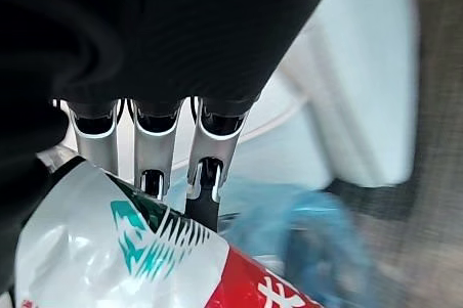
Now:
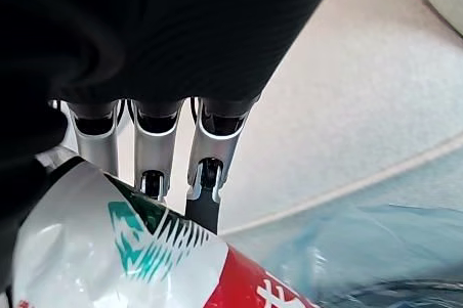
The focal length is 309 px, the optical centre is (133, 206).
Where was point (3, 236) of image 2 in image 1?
on the gripper
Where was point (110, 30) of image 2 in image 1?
on the gripper
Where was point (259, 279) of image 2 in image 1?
on the gripper
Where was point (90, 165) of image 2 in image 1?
on the gripper
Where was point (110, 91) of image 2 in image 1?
on the gripper
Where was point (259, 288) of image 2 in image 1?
on the gripper
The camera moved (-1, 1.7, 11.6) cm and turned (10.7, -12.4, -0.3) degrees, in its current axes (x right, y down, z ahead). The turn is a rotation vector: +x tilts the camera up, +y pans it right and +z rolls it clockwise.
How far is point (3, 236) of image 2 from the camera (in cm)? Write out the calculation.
Same point in image 1: it moves with the camera, so can't triangulate
Estimated depth ≈ 6.0 cm
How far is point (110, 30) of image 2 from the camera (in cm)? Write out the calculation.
Same point in image 1: it moves with the camera, so can't triangulate
Estimated depth ≈ 4.8 cm
